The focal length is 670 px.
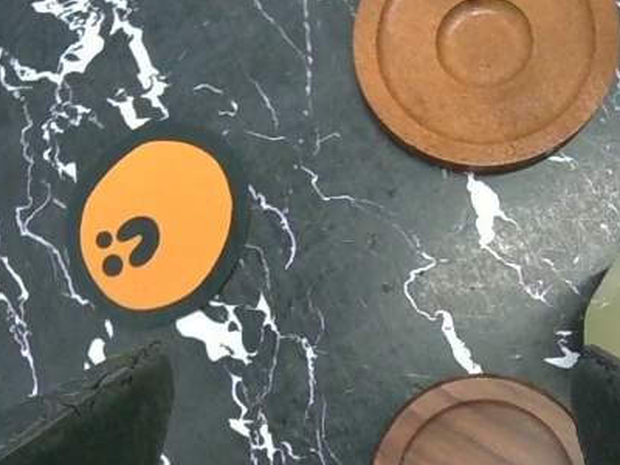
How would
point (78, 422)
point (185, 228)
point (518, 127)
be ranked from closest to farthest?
point (78, 422), point (518, 127), point (185, 228)

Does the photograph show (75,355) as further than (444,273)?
Yes

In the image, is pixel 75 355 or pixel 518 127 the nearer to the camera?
pixel 518 127

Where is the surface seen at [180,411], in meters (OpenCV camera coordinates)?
(-0.054, 0.076, 0.285)

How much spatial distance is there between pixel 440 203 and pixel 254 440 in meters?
0.125

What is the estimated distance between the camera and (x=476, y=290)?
0.269 m

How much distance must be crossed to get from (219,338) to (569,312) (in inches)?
5.74

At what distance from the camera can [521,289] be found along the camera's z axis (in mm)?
265

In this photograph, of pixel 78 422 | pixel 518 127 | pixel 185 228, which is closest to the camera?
pixel 78 422

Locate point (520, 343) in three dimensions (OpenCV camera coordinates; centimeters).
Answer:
(8.5, 4.5, 26.2)

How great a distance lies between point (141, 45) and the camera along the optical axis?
12.54 inches

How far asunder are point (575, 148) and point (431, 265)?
0.254 ft

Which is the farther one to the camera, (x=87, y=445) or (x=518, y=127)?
(x=518, y=127)

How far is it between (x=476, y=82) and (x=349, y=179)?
6.7 cm

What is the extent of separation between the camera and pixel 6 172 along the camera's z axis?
32.1 centimetres

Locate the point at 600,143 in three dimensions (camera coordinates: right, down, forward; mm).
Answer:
(121, -37, 269)

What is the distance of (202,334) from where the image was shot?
0.949ft

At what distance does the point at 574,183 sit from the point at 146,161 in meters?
0.184

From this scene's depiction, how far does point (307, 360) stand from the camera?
278 mm

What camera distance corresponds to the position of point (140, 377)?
13.1 cm

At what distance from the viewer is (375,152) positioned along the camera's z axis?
0.943ft

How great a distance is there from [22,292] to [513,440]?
8.70 inches

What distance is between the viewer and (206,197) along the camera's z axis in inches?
11.69
